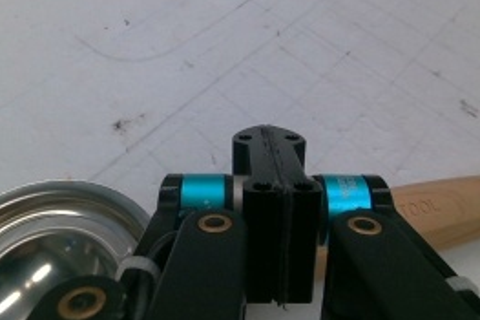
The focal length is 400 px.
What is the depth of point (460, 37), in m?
0.194
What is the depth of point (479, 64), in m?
0.185
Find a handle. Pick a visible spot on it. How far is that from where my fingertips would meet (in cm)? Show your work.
Where the fingertips would meet: at (260, 166), depth ≈ 11.4 cm
Handle: at (455, 209), depth ≈ 12.8 cm
Forward = object depth − fingertip depth = 12.8 − 11.4 = 1.4 cm
Right of the fingertips ≈ 6.5 cm
Down from the fingertips ≈ 1.5 cm
Total distance = √(forward² + right² + down²) = √(1.4² + 6.5² + 1.5²) = 6.8 cm
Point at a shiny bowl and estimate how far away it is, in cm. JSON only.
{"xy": [53, 233], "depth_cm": 11.7}
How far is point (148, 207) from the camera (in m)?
0.138
